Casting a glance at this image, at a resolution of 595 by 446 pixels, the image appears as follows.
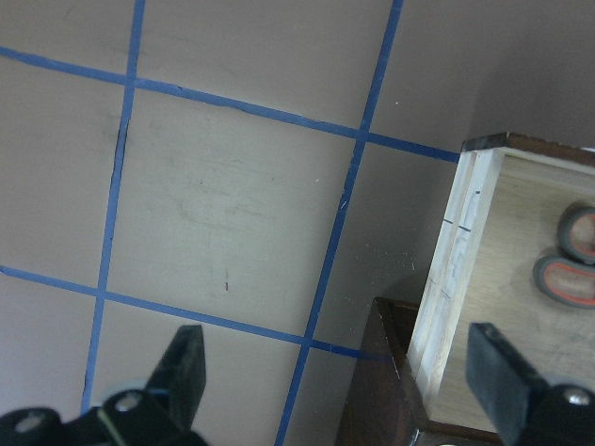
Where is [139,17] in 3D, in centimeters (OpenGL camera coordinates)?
(-15.1, 19.7, -42.1)

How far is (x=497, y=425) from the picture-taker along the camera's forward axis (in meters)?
0.120

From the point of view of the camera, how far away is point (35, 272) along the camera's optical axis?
488mm

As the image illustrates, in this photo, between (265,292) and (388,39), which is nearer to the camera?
(388,39)

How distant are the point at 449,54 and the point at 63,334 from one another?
50.9 centimetres

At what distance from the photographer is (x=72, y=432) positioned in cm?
9.8

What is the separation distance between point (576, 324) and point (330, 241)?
0.750ft

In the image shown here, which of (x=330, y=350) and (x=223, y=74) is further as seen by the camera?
(x=330, y=350)

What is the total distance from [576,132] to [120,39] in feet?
1.489

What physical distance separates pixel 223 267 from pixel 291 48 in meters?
0.234

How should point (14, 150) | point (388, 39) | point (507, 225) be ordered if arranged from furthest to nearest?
1. point (14, 150)
2. point (388, 39)
3. point (507, 225)

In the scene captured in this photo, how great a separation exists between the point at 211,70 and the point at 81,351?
1.139 ft

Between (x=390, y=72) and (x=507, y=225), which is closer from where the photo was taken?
(x=507, y=225)

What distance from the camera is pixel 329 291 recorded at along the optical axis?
0.475 metres

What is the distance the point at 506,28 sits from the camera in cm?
40.8

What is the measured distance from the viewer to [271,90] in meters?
0.431

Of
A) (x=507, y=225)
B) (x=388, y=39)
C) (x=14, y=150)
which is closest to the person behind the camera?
(x=507, y=225)

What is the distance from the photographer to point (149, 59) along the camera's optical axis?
430 mm

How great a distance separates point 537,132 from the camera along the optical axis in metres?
0.428

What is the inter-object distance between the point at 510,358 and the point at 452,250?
20.9cm

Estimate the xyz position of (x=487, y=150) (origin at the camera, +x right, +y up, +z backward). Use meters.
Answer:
(0.126, 0.049, -0.291)

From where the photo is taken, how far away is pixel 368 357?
1.434 ft

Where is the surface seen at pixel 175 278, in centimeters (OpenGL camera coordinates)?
(-13.2, -6.0, -48.1)
